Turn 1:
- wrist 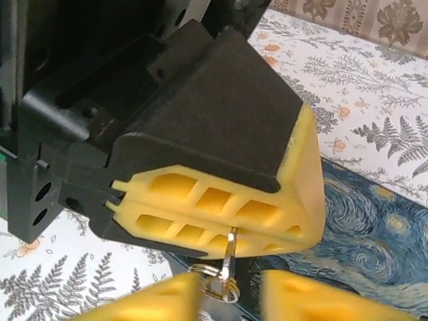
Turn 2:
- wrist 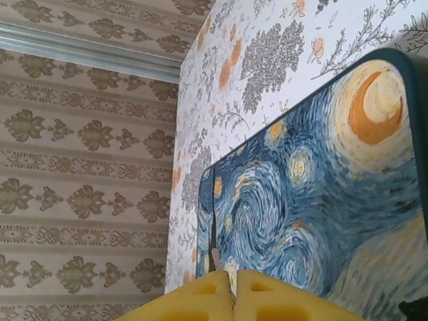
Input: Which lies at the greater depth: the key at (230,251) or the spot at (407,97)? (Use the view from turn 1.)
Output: the spot at (407,97)
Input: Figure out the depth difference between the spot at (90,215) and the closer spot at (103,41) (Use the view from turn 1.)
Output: 21 mm
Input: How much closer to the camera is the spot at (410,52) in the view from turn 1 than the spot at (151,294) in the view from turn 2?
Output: 194 mm
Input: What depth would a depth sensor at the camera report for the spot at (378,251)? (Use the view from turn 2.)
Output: 84 mm
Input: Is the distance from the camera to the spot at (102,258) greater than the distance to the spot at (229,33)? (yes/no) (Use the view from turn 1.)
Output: yes
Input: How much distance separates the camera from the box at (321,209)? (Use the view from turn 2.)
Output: 107 mm
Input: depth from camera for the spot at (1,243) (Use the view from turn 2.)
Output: 649 mm
